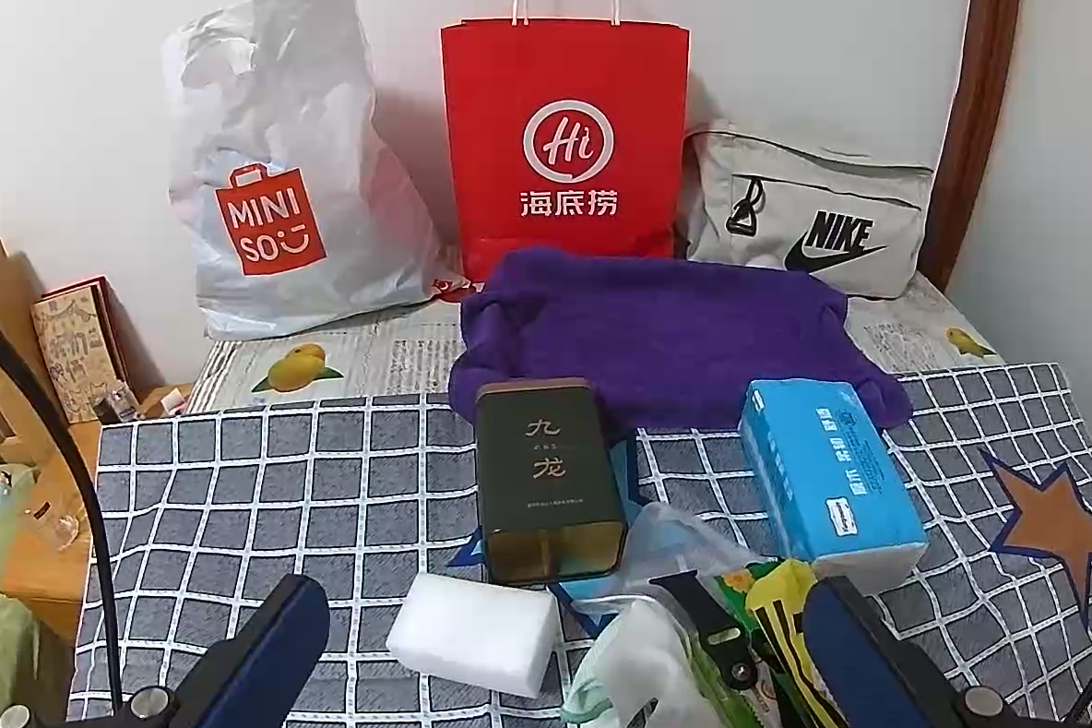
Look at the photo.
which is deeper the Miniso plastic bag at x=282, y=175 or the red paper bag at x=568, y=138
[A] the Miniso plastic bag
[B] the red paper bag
B
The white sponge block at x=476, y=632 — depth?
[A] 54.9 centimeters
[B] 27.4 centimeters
B
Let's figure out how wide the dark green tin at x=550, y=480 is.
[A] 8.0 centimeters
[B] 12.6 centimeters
A
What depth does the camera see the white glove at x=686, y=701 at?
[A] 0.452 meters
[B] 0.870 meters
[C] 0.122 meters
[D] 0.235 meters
D
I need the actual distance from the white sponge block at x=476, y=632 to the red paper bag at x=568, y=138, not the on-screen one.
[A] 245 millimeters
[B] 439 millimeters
B
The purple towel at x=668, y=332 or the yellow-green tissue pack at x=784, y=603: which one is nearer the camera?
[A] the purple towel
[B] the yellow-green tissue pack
B
